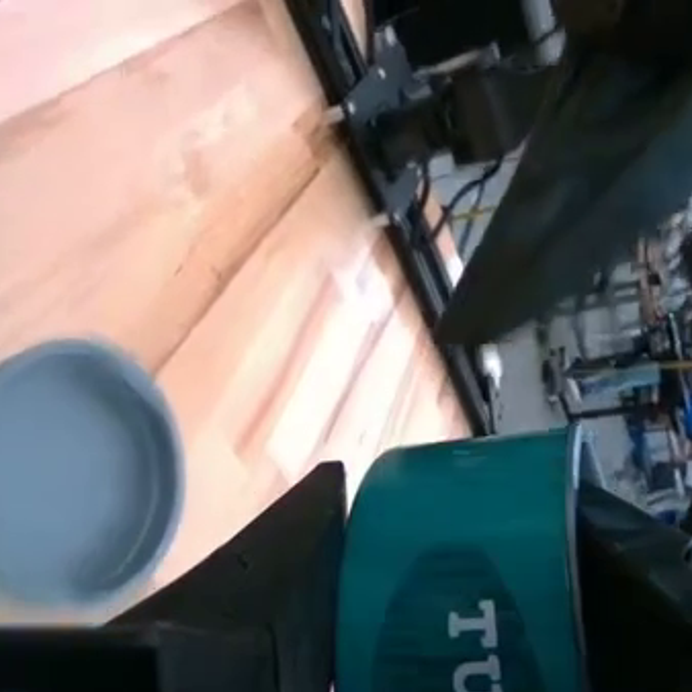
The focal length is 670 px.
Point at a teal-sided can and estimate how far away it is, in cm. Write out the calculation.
Location: (457, 594)
Endpoints: (338, 589), (577, 582)
Span in the image = sqrt((577 - 338)**2 + (589 - 582)**2) = 239 px
Real span ~ 3.0 cm
Depth = focal length * real span / span in the image = 670 * 3.0 / 239 = 8.4 cm
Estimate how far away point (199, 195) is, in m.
0.418
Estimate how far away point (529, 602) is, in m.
0.079
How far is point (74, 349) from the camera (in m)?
0.161
